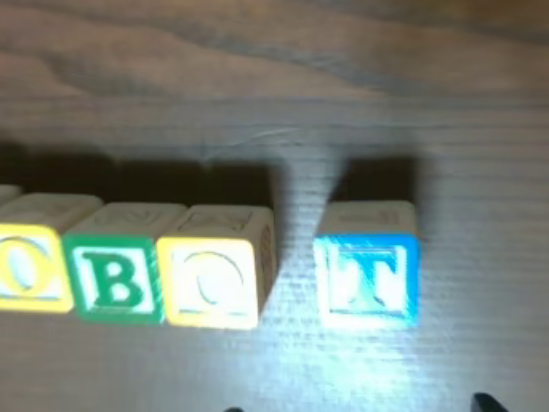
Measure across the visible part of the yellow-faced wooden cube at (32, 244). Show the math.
True size ≈ 3.9 cm
Opposite edges: (32, 194), (32, 310)
Size in pixels = 310 − 194 = 116 px
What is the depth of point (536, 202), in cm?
17.1
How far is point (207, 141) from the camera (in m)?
0.172
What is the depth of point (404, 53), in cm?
15.6
